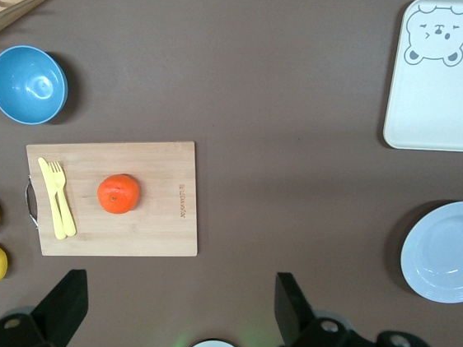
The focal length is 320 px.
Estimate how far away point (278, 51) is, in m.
0.581
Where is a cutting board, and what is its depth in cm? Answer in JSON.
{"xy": [160, 228], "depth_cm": 65.2}
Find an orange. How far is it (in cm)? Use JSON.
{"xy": [118, 192], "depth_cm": 57.9}
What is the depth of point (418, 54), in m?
0.574
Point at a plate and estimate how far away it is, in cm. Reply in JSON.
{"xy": [432, 248], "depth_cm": 64.9}
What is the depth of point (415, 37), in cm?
56.8
